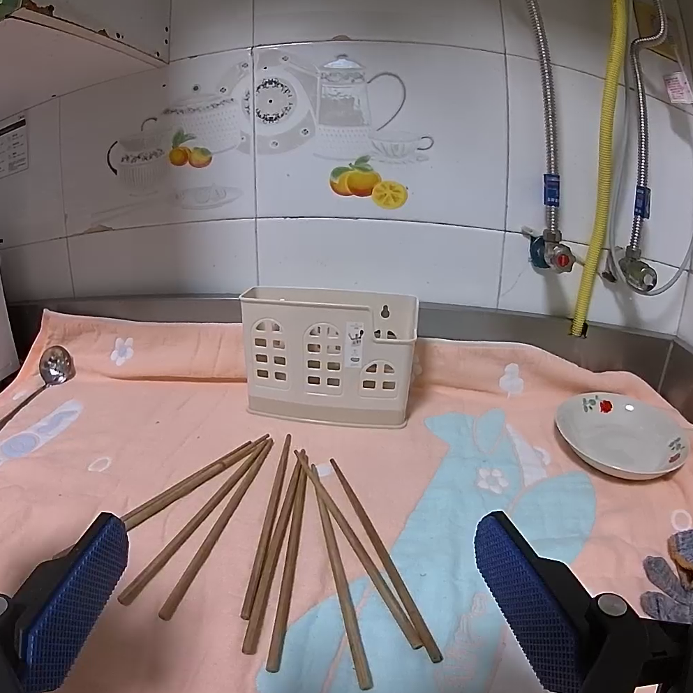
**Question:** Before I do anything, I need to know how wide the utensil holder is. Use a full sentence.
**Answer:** Side to side, the width of the utensil holder is about 18.9 cm.

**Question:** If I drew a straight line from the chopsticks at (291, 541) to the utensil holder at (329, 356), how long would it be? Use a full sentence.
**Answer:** The segment joining the chopsticks and the utensil holder has a length of 21.0 cm.

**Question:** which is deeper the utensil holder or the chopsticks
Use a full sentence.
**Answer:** Between the chopsticks and the utensil holder, the one that lies farther from the camera is the utensil holder.

